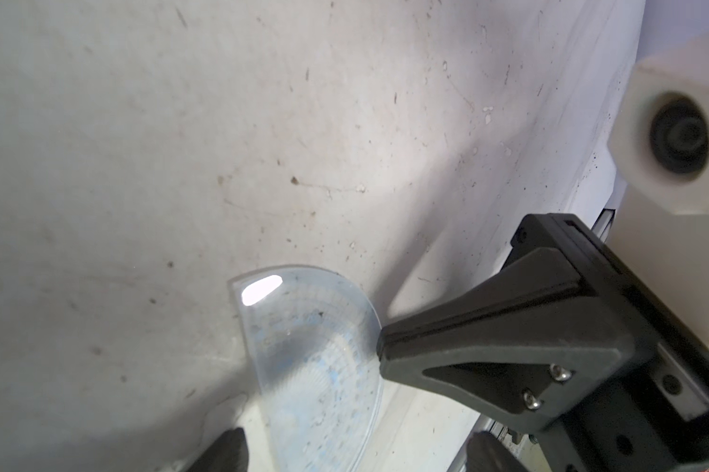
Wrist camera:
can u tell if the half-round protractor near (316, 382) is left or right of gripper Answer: The half-round protractor near (316, 382)? left.
